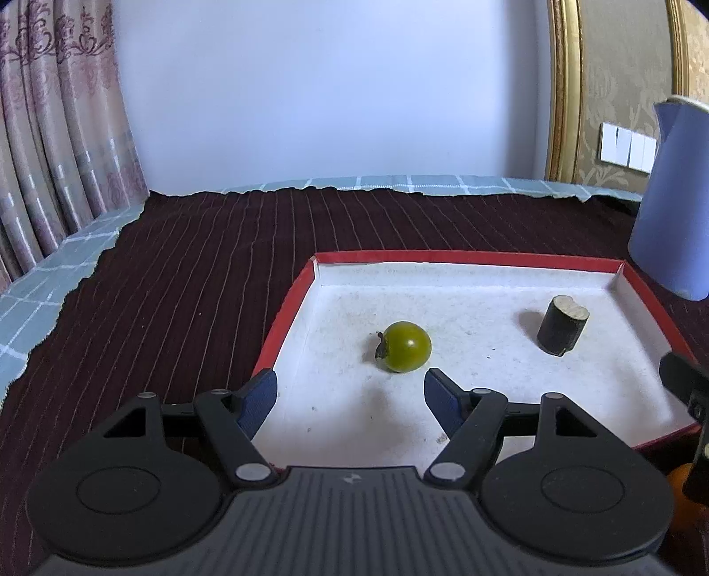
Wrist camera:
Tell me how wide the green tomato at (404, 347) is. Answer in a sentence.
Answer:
For the green tomato at (404, 347), the width is 3.4cm.
